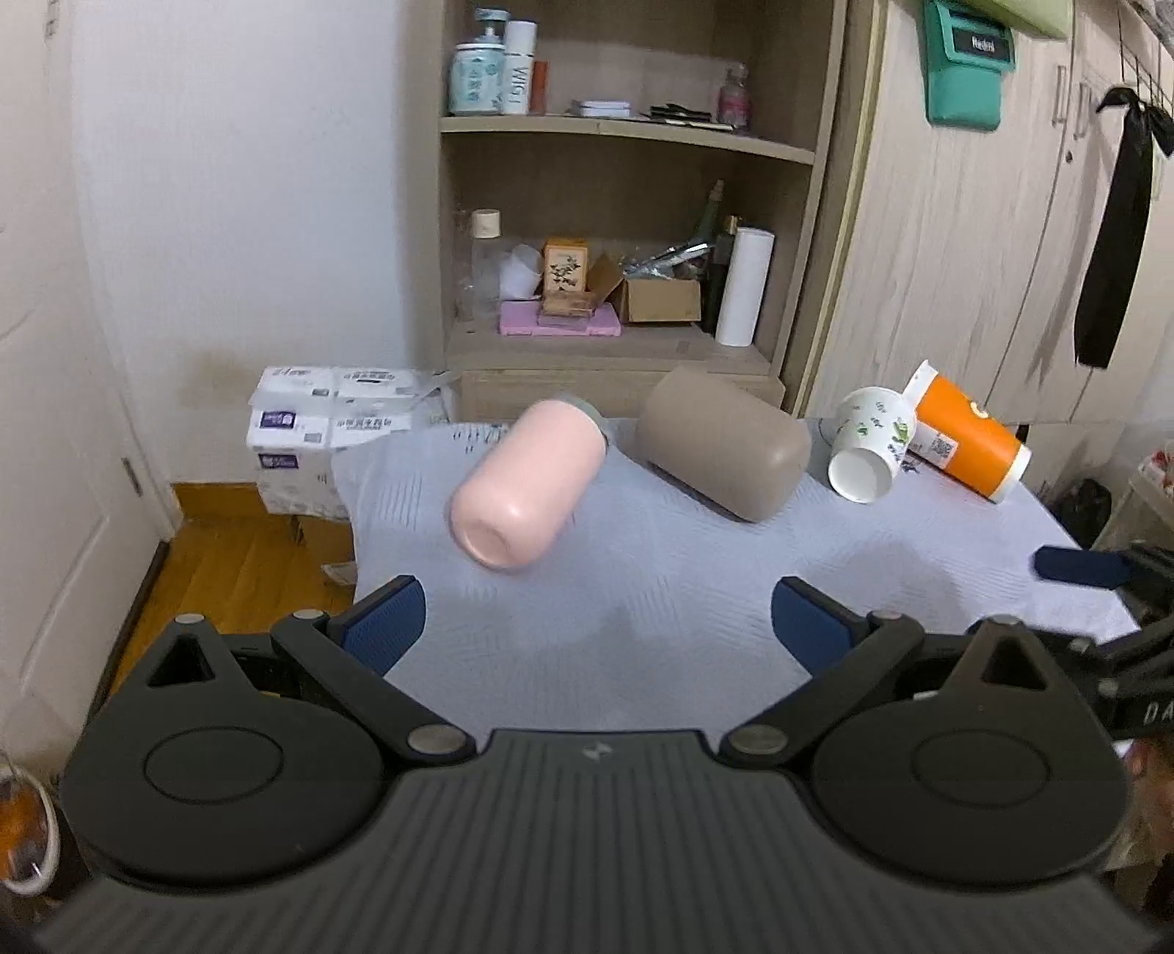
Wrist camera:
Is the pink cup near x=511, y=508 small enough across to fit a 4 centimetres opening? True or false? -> False.
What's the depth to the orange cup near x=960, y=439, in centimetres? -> 39.9
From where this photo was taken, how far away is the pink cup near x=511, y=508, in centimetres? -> 28.5
